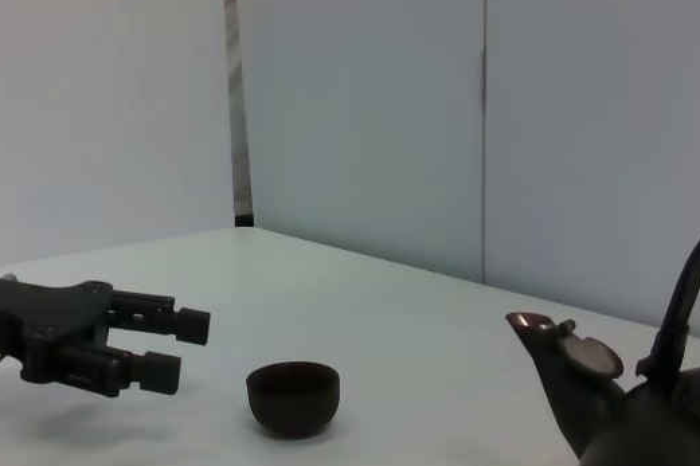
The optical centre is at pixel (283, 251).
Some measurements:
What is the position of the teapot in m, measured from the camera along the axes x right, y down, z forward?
(0.110, 0.066, 0.253)
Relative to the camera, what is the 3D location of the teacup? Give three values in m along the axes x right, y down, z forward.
(0.005, 0.075, 0.422)
